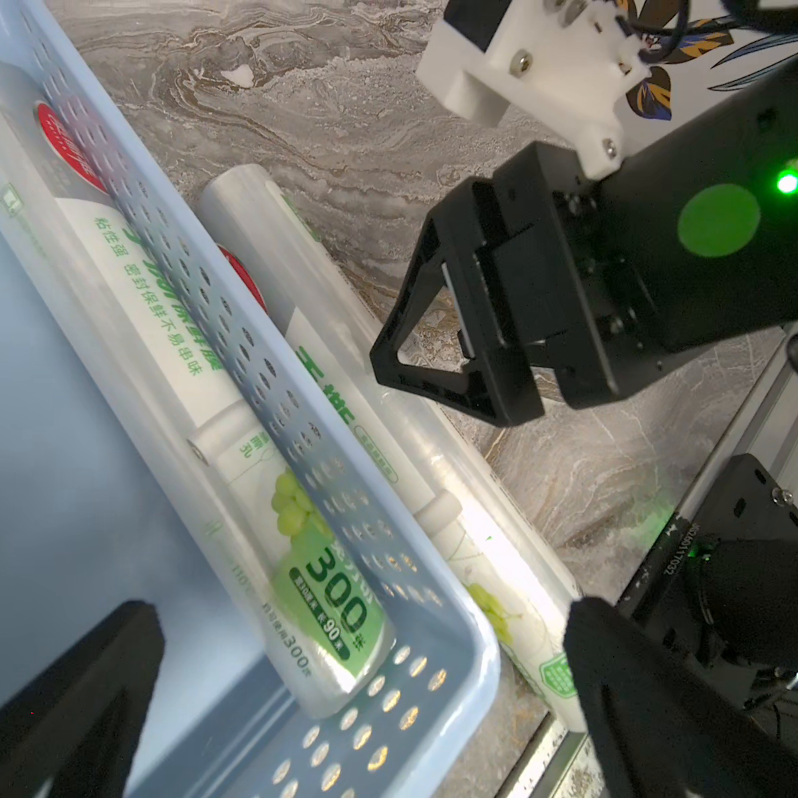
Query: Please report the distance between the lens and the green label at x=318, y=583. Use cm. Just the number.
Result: 17.8
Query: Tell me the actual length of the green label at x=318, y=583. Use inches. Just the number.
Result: 1.9
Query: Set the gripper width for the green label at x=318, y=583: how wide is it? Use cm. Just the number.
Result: 3.1
